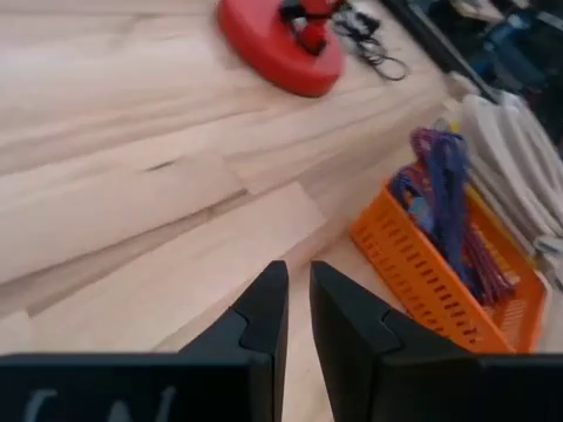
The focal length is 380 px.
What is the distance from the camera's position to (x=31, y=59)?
0.227 metres

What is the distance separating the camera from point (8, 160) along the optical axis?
0.188 metres

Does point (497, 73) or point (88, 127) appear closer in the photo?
point (88, 127)

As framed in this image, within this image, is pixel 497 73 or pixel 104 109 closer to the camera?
pixel 104 109

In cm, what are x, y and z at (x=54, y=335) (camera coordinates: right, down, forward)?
(-9.9, 5.5, 16.0)

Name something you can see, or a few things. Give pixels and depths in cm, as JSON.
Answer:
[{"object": "orange basket", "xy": [447, 271], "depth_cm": 25.8}]

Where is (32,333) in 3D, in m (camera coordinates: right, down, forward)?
(-0.107, 0.053, 0.156)

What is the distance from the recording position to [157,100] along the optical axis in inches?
10.62

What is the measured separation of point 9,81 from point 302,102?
0.800 feet

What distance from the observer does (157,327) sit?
7.36 inches

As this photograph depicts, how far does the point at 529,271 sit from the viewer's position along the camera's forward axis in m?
0.326

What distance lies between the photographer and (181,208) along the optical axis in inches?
9.16

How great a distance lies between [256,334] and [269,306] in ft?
0.038

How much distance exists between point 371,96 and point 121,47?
302 millimetres

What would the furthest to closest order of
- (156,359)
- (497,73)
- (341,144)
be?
(497,73), (341,144), (156,359)

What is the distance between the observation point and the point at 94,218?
7.80 inches

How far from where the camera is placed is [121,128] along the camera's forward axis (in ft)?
0.783

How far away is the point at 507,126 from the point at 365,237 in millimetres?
143
